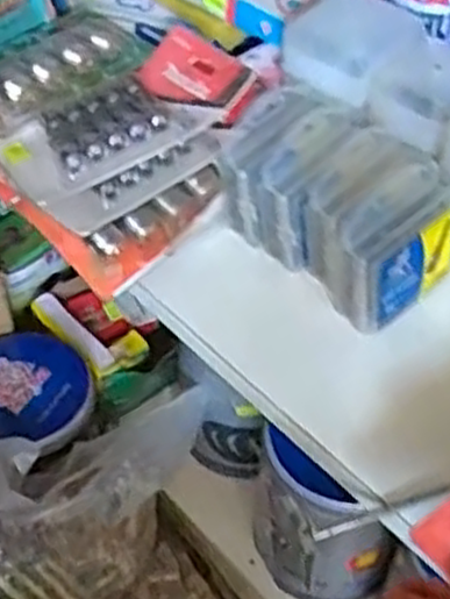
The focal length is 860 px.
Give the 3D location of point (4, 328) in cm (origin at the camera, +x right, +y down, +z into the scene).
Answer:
(-19.1, 2.5, 73.4)

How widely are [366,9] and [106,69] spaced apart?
16.5 cm

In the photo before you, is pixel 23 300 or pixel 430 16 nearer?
pixel 430 16

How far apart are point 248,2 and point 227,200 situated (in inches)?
5.32

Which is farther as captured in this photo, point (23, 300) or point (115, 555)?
point (23, 300)

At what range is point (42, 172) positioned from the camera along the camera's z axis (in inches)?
19.04

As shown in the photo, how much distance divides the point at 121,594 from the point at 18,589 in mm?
76

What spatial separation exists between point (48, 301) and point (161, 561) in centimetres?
25.0

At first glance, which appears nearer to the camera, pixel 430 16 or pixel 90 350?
pixel 430 16

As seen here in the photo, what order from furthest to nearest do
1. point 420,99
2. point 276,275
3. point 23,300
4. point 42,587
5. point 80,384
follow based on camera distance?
point 23,300, point 80,384, point 42,587, point 276,275, point 420,99

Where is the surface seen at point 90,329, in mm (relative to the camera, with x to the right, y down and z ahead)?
(-125, 28, 789)

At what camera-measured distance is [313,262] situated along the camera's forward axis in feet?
1.587

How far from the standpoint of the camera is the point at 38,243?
79.6cm

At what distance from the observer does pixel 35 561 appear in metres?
0.608

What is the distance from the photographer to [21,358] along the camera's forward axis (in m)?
0.720

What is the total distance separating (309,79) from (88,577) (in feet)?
1.255

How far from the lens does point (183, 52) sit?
0.536 m

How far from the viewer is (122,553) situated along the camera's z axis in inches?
25.35

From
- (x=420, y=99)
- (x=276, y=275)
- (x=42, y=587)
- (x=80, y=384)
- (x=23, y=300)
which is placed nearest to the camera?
(x=420, y=99)

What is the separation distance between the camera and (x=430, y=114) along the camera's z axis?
1.548 ft

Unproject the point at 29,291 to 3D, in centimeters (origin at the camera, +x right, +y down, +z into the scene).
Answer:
(-18.3, -0.8, 79.8)

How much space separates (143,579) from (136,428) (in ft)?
0.371

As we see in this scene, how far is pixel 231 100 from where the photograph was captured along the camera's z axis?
1.598ft
